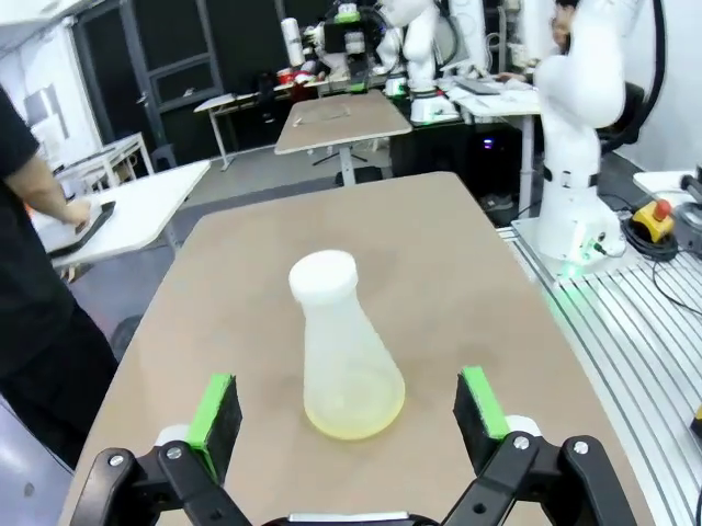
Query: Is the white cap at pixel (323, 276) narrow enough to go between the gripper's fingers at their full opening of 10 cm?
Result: yes
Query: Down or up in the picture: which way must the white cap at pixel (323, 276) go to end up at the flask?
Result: down
